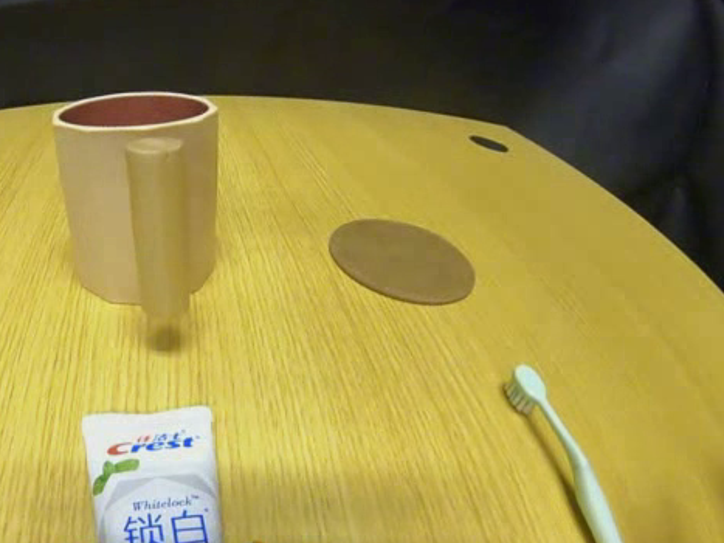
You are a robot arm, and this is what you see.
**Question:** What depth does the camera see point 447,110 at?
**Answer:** 69.7 cm

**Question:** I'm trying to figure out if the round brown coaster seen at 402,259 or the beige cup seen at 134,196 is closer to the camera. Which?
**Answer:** The beige cup

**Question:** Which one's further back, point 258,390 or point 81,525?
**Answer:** Point 258,390

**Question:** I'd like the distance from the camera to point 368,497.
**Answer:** 15.8 cm

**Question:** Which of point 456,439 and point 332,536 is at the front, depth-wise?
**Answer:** Point 332,536

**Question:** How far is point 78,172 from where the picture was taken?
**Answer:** 17.3 cm

